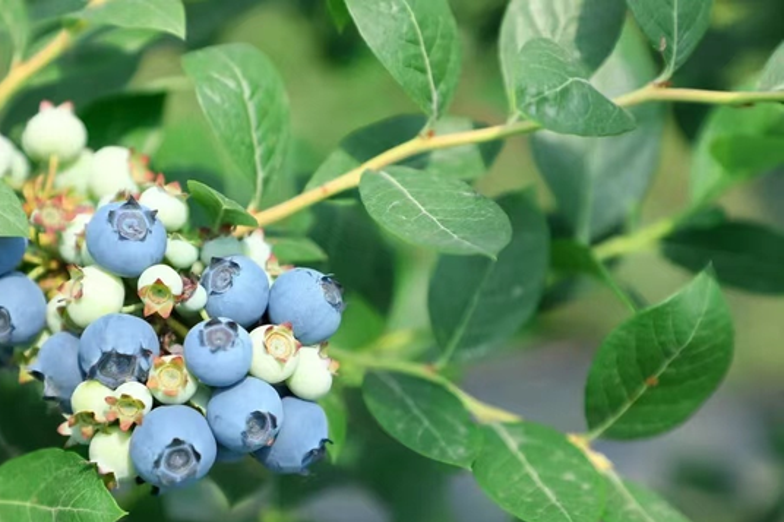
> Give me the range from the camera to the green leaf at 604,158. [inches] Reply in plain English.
The green leaf at 604,158 has a depth from the camera of 17.1 inches.
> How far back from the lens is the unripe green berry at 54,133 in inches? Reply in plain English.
From where the picture was taken, the unripe green berry at 54,133 is about 13.6 inches away.
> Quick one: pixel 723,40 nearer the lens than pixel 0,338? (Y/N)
N
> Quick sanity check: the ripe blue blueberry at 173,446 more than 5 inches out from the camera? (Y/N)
Y
